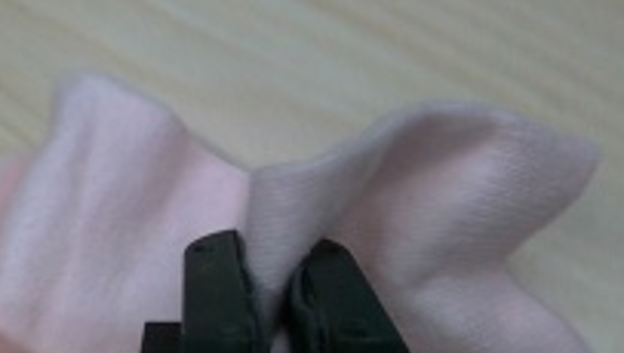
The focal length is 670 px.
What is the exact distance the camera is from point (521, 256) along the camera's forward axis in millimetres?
140

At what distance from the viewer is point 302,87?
157 millimetres

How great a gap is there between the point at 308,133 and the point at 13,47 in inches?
3.02

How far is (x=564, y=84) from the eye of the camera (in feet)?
0.523

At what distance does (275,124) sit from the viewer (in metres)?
0.152

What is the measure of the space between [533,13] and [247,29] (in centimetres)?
6.6

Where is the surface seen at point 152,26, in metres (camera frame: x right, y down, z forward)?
(-0.039, -0.037, 0.164)

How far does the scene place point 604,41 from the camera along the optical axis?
165 mm

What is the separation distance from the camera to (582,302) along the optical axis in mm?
136

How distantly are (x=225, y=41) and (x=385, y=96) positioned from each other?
0.040m

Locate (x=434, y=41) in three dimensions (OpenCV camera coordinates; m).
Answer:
(0.027, -0.031, 0.164)

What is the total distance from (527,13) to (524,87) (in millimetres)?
21

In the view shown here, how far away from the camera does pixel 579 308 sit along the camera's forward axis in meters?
0.135

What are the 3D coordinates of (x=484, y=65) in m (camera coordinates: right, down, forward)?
(0.037, -0.024, 0.161)

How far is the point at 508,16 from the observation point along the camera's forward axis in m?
0.168

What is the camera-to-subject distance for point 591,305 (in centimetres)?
13.6
